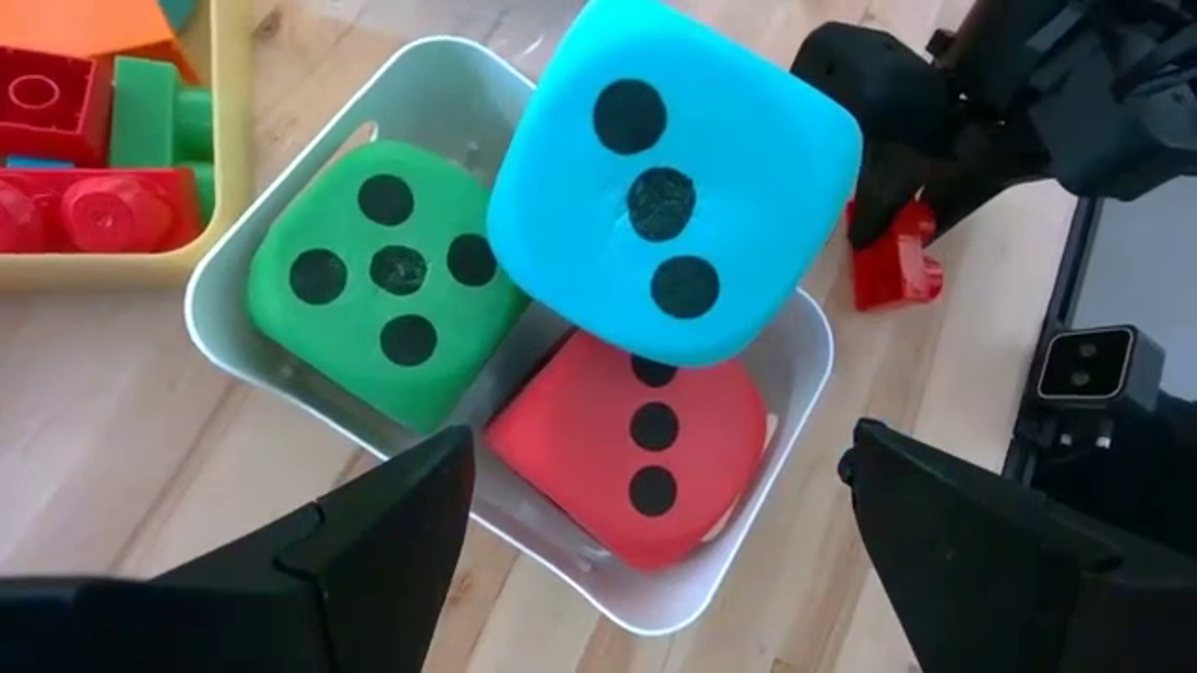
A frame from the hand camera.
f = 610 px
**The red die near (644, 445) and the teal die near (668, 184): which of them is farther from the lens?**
the red die

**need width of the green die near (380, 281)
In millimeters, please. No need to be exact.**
about 79 millimeters

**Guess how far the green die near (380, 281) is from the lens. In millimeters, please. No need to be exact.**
about 194 millimeters

